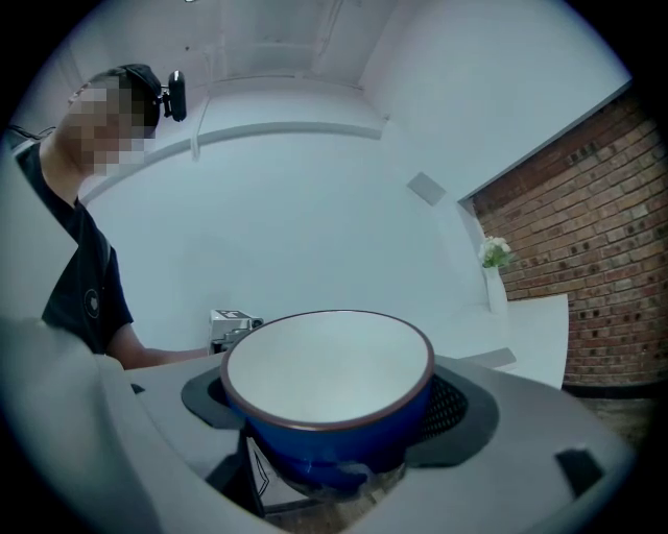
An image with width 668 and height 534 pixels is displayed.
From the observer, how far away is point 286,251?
1.949ft

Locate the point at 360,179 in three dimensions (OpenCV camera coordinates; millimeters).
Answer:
(143, -480, 780)

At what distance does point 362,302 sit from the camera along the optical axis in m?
0.64

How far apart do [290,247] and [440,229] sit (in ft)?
2.95

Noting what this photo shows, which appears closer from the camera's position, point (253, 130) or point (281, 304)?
point (281, 304)

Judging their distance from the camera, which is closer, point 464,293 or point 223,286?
point 223,286

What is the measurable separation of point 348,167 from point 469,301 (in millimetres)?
1069

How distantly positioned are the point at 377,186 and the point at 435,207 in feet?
1.36

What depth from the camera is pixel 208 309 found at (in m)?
0.47

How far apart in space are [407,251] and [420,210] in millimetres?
323

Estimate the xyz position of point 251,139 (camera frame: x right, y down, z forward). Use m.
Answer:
(-0.452, -0.704, 0.654)

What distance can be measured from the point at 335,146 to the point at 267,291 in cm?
87.9

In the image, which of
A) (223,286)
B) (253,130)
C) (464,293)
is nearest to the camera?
(223,286)

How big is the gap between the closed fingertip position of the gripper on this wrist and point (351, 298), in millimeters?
530

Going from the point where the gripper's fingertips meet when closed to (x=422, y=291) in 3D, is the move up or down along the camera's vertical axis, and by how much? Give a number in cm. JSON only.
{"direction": "down", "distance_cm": 6.5}

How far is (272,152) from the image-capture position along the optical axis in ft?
2.21

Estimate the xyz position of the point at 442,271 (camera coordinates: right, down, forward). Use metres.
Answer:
(0.621, 0.019, 0.804)

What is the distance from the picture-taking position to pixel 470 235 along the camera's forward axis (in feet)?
2.36

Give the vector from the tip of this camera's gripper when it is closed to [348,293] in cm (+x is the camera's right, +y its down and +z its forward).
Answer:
(6.3, 4.9, 52.2)

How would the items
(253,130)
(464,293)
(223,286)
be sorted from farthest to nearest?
1. (464,293)
2. (253,130)
3. (223,286)

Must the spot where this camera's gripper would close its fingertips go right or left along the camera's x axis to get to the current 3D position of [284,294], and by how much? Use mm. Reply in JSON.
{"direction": "left", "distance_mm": 175}

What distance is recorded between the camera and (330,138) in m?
0.80

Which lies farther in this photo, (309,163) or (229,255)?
(309,163)

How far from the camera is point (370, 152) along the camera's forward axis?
86.0 cm

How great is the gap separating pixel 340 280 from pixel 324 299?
10.5cm

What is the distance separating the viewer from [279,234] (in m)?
0.60

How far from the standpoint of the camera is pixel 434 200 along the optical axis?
0.84 m
